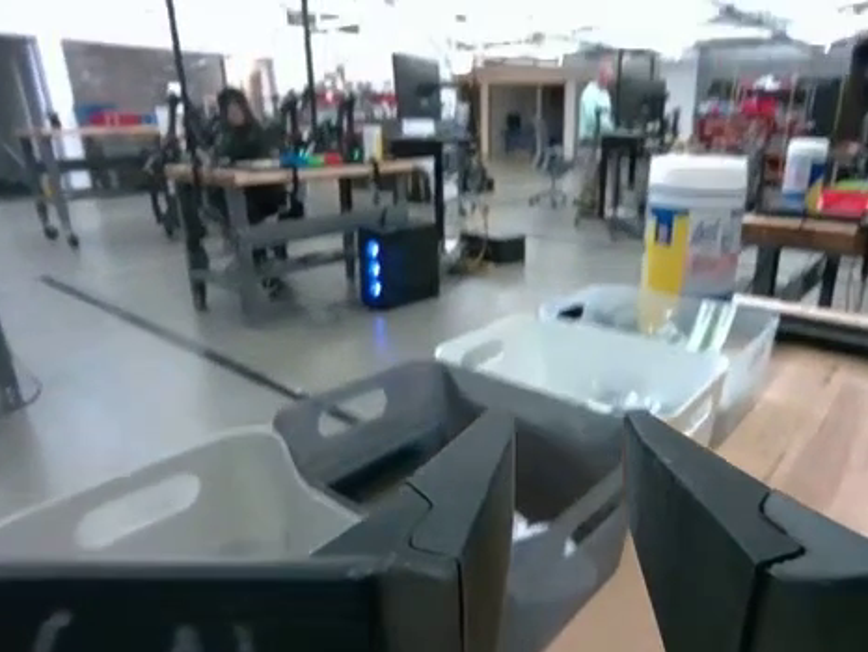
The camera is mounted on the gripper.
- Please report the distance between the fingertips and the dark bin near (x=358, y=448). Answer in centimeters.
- From the fingertips, the distance to the dark bin near (x=358, y=448) comes to 33.9 cm.
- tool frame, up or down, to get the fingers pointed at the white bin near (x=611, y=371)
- In gripper coordinates, the vertical direction toward the white bin near (x=611, y=371) is down.
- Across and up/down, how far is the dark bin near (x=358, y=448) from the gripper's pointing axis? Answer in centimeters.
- To center the dark bin near (x=358, y=448) on the tool axis, the gripper moves 12.5 cm to the left and 15.9 cm down.
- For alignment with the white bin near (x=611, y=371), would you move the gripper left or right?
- To bring the tool in line with the white bin near (x=611, y=371), nudge it right.
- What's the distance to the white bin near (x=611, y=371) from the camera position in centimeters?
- The camera's distance to the white bin near (x=611, y=371) comes out to 52.2 cm.
